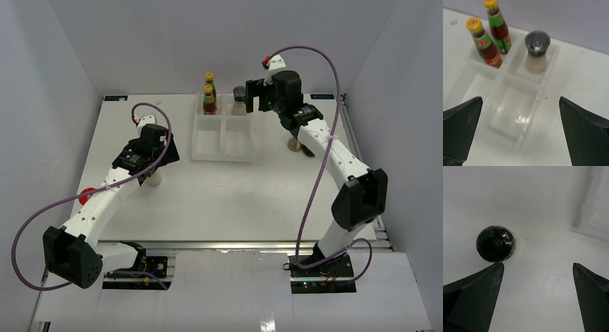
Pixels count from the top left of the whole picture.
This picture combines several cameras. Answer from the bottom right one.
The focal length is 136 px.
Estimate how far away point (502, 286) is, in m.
0.315
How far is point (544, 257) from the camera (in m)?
0.323
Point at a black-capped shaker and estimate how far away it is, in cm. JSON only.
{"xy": [496, 243], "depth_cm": 18.1}
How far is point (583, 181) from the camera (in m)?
0.326
